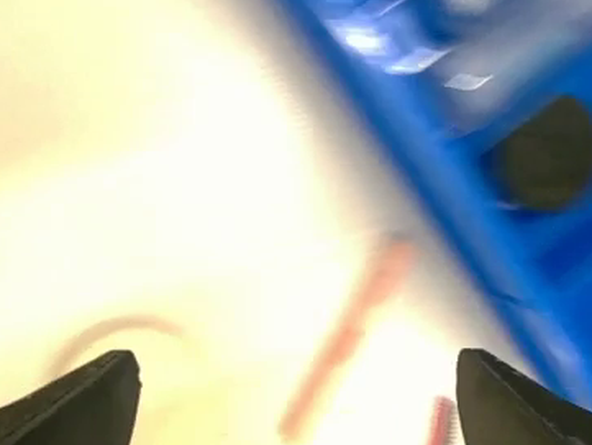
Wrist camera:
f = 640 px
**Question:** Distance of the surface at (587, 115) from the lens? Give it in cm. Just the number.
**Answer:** 32.6

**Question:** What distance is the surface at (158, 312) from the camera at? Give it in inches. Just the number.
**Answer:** 13.4

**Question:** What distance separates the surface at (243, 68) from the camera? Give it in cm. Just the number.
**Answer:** 33.9

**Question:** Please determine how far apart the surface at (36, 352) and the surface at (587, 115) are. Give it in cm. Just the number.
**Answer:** 30.9

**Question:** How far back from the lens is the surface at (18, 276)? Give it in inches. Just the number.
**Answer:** 13.1

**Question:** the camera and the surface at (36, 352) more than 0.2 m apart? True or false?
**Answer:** true

